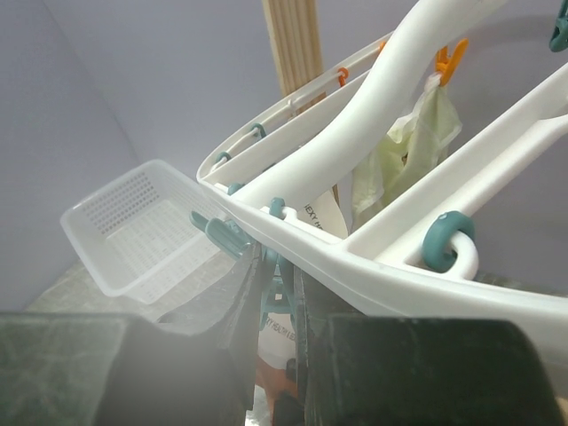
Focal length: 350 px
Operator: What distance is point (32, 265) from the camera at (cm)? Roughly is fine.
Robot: 75 centimetres
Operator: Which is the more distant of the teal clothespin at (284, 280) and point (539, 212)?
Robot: Point (539, 212)
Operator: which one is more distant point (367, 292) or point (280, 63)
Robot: Point (280, 63)
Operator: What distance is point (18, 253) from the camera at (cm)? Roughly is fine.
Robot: 72 centimetres
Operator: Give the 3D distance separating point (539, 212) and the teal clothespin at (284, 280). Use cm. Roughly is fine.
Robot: 48 centimetres
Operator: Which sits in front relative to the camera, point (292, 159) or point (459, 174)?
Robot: Point (459, 174)
